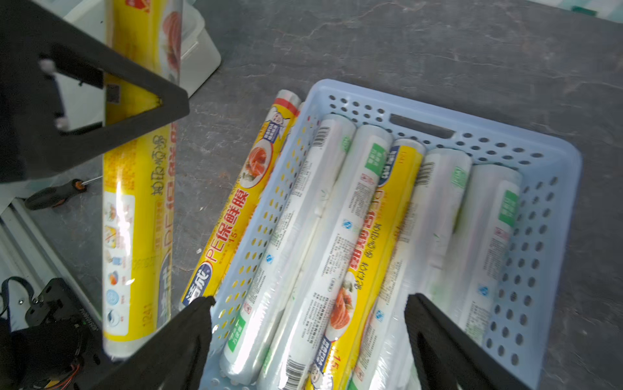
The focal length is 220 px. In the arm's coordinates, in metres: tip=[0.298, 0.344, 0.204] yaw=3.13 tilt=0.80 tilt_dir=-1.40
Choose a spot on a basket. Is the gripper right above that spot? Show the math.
Basket: pixel (548, 161)
Going straight down, the gripper lands at: (333, 286)
Gap right in the image ≈ 0.204 m
Gap up in the image ≈ 0.107 m
Image right, in the arm's axes = (cos(yaw), sin(yaw)) = (cos(3.13), sin(3.13)) = (-1.000, 0.012)
Image up, in the arm's axes = (-sin(yaw), cos(yaw)) = (-0.012, -1.000)
Move = gap right × image right + gap up × image up = 0.204 × (-1.000, 0.012) + 0.107 × (-0.012, -1.000) = (-0.205, -0.105) m
New position = tip + move = (0.298, 0.344) + (-0.205, -0.105) = (0.093, 0.239) m
Length of the move = √((-0.205)² + (-0.105)²) = 0.230 m
Lined up (within 0.02 m)? 0.230 ≥ 0.02, so no
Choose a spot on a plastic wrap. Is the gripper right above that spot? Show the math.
Plastic wrap: pixel (416, 264)
Going straight down, the gripper lands at: (333, 286)
Gap right in the image ≈ 0.086 m
Gap up in the image ≈ 0.022 m
Image right, in the arm's axes = (cos(yaw), sin(yaw)) = (cos(3.13), sin(3.13)) = (-1.000, 0.012)
Image up, in the arm's axes = (-sin(yaw), cos(yaw)) = (-0.012, -1.000)
Move = gap right × image right + gap up × image up = 0.086 × (-1.000, 0.012) + 0.022 × (-0.012, -1.000) = (-0.086, -0.021) m
New position = tip + move = (0.298, 0.344) + (-0.086, -0.021) = (0.212, 0.323) m
Length of the move = √((-0.086)² + (-0.021)²) = 0.089 m
Lined up (within 0.02 m)? 0.089 ≥ 0.02, so no
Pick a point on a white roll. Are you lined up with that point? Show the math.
White roll: pixel (314, 294)
Going straight down, the gripper lands at: (333, 286)
Gap right in the image ≈ -0.019 m
Gap up in the image ≈ -0.007 m
Image right, in the arm's axes = (cos(yaw), sin(yaw)) = (cos(3.13), sin(3.13)) = (-1.000, 0.012)
Image up, in the arm's axes = (-sin(yaw), cos(yaw)) = (-0.012, -1.000)
Move = gap right × image right + gap up × image up = -0.019 × (-1.000, 0.012) + (-0.007) × (-0.012, -1.000) = (0.019, 0.007) m
New position = tip + move = (0.298, 0.344) + (0.019, 0.007) = (0.317, 0.351) m
Length of the move = √(0.019² + 0.007²) = 0.02025 m
Lined up (within 0.02 m)? 0.02025 ≥ 0.02, so no
